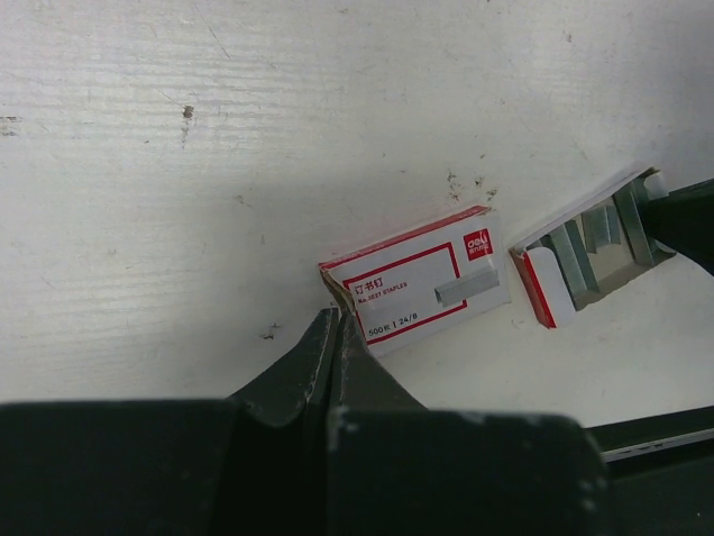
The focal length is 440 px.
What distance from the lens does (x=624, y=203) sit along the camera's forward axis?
0.188 m

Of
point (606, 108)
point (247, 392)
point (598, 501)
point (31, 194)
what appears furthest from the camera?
point (606, 108)

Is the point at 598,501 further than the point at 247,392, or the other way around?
the point at 247,392

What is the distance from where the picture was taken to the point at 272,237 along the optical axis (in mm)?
156

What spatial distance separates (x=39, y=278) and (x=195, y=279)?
4.8cm

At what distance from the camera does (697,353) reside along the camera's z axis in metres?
0.222

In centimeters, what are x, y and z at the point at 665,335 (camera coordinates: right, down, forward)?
(15.0, 3.3, 21.4)

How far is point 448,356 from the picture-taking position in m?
0.185

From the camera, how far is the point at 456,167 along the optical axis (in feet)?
0.552

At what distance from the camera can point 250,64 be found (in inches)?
5.62

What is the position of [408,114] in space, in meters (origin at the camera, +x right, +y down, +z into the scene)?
(0.018, -0.055, 0.159)

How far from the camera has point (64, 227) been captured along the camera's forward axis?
0.139 m

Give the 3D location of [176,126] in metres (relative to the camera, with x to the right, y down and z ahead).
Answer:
(-0.058, -0.045, 0.141)

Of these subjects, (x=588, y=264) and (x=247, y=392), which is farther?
(x=588, y=264)

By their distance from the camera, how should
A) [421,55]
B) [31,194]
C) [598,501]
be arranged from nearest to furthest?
[598,501], [31,194], [421,55]

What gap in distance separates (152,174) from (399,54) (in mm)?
93

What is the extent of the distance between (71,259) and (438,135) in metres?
0.133

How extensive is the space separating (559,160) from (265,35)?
12.2 centimetres

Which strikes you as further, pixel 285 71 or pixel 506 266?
pixel 506 266

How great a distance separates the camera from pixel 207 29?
138mm

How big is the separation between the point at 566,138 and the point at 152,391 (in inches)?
7.33

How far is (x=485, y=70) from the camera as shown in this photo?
16.3 cm

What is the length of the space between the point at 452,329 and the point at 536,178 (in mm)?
70
